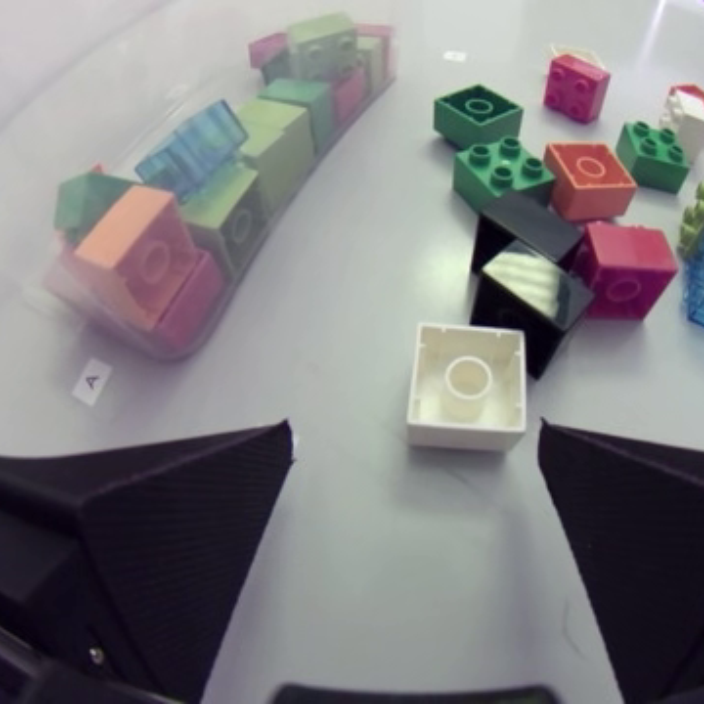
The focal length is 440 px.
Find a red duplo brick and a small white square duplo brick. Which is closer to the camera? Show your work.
Red duplo brick: pixel (577, 81), depth ≈ 20.7 cm
Small white square duplo brick: pixel (468, 378), depth ≈ 12.7 cm
Comparison: 12.7 < 20.7
Closer: small white square duplo brick
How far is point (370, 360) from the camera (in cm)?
14.7
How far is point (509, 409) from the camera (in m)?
0.125
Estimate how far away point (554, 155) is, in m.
0.173
